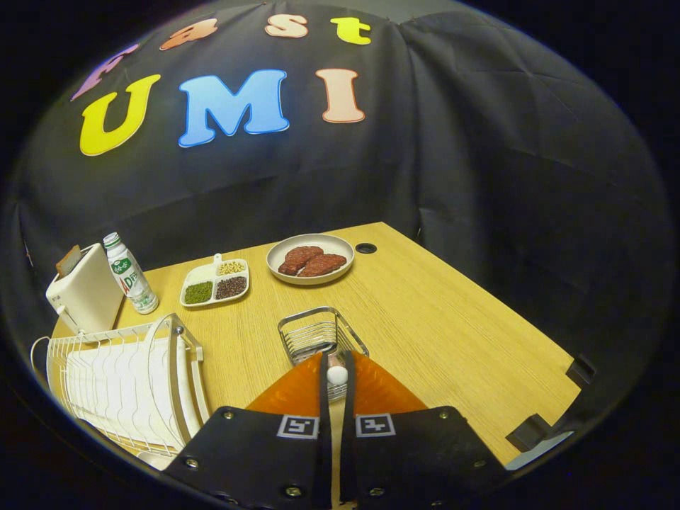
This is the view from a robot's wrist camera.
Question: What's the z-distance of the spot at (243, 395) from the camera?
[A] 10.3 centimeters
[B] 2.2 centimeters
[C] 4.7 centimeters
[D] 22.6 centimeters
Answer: [D] 22.6 centimeters

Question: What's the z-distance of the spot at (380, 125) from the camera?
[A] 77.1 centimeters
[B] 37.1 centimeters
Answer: [A] 77.1 centimeters

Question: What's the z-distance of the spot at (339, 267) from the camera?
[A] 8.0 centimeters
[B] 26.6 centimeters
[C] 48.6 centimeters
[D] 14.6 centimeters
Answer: [C] 48.6 centimeters

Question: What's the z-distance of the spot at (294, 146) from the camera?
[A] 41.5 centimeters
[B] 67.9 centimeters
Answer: [B] 67.9 centimeters

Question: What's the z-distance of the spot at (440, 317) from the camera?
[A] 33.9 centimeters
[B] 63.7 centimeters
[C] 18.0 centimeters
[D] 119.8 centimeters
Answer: [A] 33.9 centimeters

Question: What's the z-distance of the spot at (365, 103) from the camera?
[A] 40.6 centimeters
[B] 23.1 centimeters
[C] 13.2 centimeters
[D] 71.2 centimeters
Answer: [D] 71.2 centimeters

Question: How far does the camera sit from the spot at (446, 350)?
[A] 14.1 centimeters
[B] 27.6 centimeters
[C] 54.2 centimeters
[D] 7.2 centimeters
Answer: [B] 27.6 centimeters

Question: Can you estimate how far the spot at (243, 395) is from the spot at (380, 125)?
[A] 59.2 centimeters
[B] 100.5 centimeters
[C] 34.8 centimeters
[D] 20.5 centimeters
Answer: [B] 100.5 centimeters

